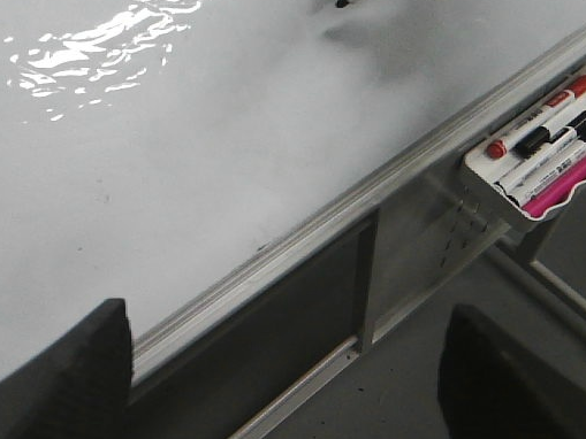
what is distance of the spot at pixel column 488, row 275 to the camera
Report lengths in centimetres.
Its depth is about 122.7 cm.
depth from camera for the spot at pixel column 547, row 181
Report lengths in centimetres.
The spot at pixel column 547, row 181 sits about 50.5 cm away.
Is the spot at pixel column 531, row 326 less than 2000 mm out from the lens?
Yep
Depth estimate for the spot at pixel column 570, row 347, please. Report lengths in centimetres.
Looks like 113.5 cm.
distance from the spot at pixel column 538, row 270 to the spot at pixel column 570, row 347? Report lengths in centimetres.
Roughly 15.9 cm in a straight line.
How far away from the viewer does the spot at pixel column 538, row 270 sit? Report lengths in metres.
I'd say 1.133 m.
